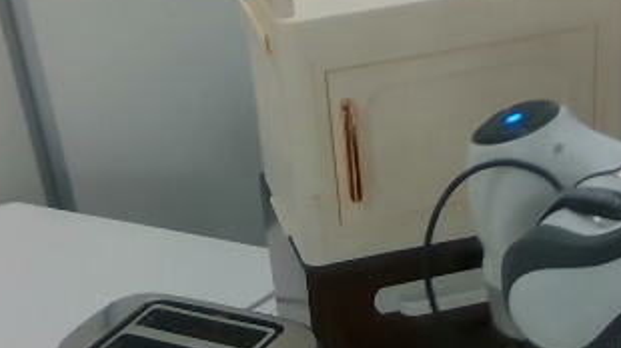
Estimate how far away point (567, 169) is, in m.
0.880
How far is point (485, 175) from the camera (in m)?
0.896
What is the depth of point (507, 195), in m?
0.896
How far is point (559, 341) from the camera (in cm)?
82.5
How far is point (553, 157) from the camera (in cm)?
87.7
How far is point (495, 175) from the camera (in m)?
0.891
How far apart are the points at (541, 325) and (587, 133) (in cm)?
15.9
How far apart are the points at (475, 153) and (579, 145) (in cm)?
7.6
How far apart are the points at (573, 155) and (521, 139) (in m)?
0.039
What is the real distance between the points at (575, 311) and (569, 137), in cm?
14.7
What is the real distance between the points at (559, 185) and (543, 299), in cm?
12.0
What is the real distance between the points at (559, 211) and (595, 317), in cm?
8.7
